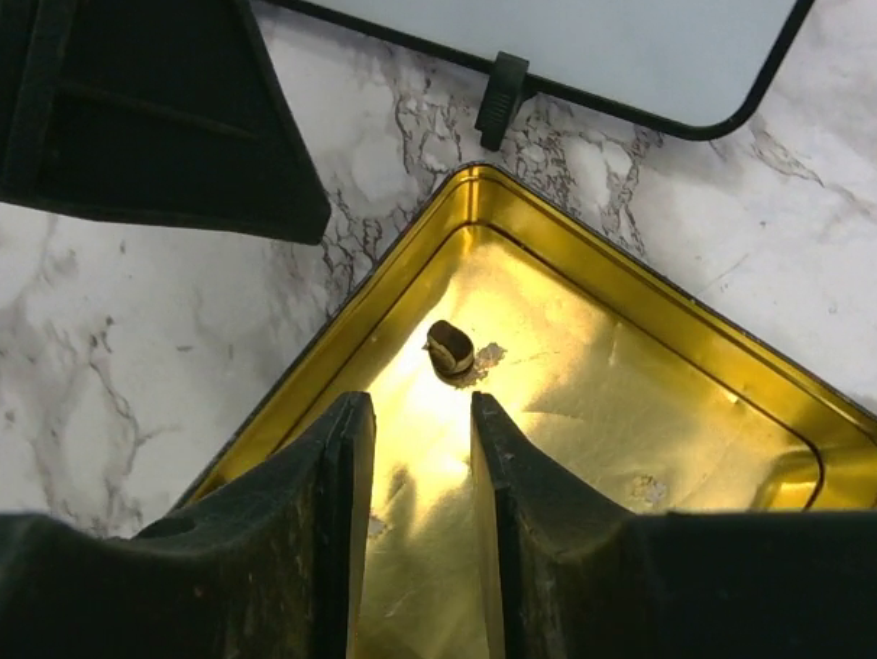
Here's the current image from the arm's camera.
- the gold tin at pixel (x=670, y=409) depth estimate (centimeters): 23.9
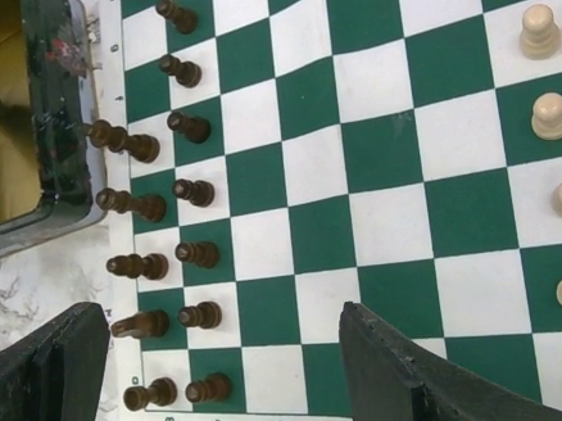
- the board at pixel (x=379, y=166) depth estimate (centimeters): 27.9
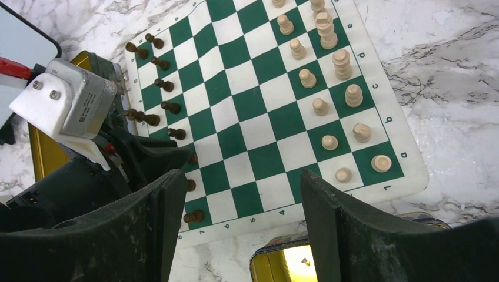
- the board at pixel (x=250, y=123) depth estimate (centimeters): 31.4
